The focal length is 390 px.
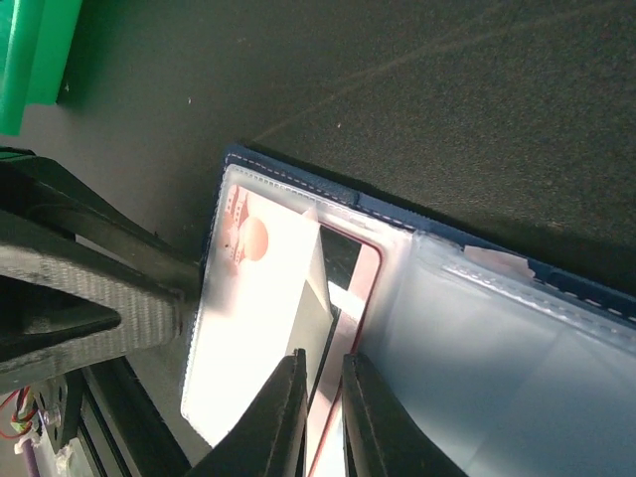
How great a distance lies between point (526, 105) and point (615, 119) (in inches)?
0.56

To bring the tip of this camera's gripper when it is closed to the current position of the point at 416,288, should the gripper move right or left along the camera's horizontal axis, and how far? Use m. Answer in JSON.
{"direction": "right", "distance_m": 0.019}

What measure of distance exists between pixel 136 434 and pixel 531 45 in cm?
23.3

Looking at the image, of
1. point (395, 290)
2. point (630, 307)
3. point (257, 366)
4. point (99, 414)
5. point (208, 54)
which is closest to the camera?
point (630, 307)

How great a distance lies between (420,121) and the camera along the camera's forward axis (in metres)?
0.09

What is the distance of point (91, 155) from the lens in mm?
228

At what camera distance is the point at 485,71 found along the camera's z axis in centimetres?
7.6

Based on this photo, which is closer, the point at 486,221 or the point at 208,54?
the point at 486,221

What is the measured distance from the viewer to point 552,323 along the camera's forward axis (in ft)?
0.22

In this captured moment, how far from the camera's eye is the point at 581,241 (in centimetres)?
6.7

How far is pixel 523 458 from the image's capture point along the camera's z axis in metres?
0.07

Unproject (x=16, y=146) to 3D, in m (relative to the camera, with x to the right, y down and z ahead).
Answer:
(-0.288, -0.090, 0.372)

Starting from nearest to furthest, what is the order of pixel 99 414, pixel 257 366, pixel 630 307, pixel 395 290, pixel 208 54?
1. pixel 630 307
2. pixel 395 290
3. pixel 257 366
4. pixel 208 54
5. pixel 99 414

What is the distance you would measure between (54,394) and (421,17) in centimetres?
30.6

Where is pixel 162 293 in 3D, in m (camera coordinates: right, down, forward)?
(-0.043, 0.015, 0.111)

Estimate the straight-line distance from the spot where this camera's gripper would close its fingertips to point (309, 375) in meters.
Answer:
0.007

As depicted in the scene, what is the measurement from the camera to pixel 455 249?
7.7cm

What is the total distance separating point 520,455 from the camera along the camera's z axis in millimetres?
72

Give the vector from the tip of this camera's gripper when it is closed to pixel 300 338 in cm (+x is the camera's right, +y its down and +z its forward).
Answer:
(-0.6, -0.7, 0.7)

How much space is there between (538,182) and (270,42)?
0.09 m

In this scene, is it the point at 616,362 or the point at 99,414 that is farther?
the point at 99,414

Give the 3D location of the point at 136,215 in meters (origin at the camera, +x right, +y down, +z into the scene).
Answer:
(-0.087, -0.012, 0.189)

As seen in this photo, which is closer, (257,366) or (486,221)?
(486,221)

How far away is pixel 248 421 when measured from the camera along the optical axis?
0.203ft

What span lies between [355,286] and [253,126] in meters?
0.07

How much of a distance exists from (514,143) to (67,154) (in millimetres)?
282

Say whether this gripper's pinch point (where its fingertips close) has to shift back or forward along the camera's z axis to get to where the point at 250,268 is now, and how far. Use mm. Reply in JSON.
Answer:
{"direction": "forward", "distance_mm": 18}
